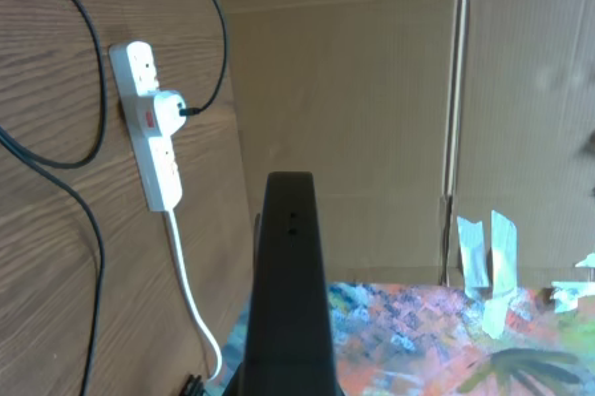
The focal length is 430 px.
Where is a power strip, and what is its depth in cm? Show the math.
Location: (153, 105)
Edges: (137, 41), (178, 201)
Size in pixels = √((178 - 137)² + (201 - 41)²) = 165 px
Actual size ≈ 20.4 cm
Depth = focal length · actual size / size in pixels = 430 · 20.4 / 165 = 53.2 cm
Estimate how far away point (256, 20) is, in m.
0.83
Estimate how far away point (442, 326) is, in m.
1.06
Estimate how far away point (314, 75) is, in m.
0.85
